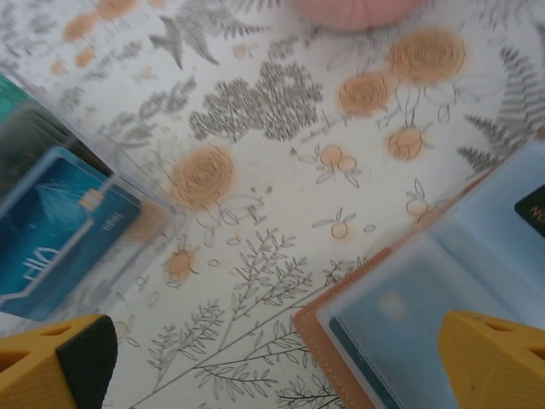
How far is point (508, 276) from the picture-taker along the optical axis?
137mm

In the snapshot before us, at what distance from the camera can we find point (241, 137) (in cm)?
20.5

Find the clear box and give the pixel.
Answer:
(129, 205)

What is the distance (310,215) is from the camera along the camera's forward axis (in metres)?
0.177

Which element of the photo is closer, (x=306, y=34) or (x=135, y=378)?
(x=135, y=378)

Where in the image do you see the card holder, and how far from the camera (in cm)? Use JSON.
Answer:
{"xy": [400, 319], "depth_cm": 14.3}

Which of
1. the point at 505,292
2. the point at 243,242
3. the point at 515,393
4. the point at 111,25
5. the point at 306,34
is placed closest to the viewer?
the point at 515,393

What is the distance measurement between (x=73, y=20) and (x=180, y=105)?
0.518ft

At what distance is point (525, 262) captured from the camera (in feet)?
0.448

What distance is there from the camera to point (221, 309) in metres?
0.174

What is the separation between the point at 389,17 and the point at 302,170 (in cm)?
9.6

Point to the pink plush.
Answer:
(358,11)

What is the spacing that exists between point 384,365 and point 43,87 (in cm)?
31.4

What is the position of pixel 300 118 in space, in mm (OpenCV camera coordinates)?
(18, -51, 198)

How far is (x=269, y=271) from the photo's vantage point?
0.570ft

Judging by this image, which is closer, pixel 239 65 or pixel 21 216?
pixel 21 216

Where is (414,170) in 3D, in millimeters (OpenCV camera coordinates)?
(74, -17, 170)

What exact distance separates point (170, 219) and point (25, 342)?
0.126 meters

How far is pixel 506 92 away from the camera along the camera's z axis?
17.1 cm

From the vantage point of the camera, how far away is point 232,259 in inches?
7.13
